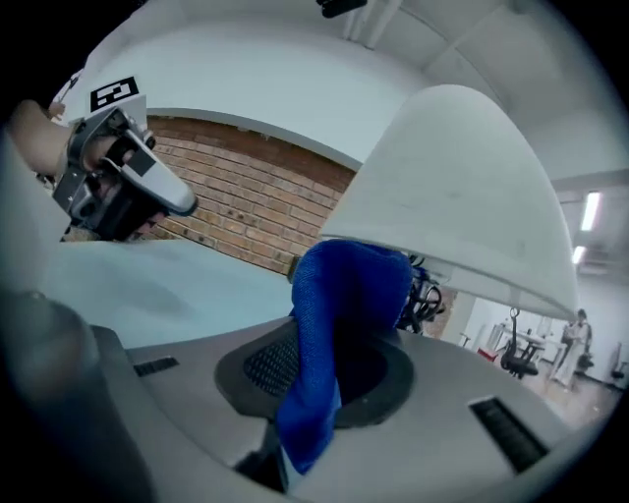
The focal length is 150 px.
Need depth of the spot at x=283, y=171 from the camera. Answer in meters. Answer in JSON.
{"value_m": 0.745}
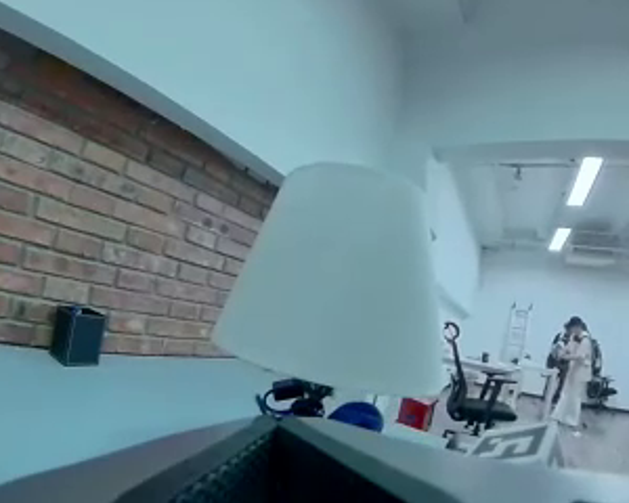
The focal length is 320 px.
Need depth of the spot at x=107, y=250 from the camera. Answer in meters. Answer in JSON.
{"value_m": 0.720}
